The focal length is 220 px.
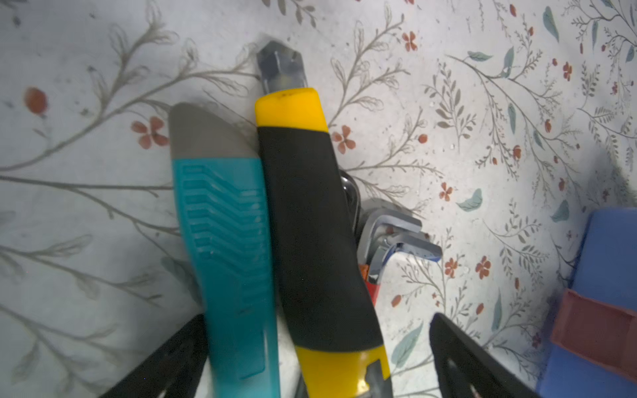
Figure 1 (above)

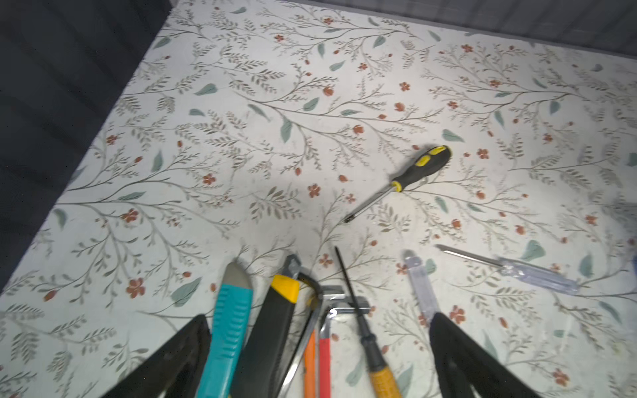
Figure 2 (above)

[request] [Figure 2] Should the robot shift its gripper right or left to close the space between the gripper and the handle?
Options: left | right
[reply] right
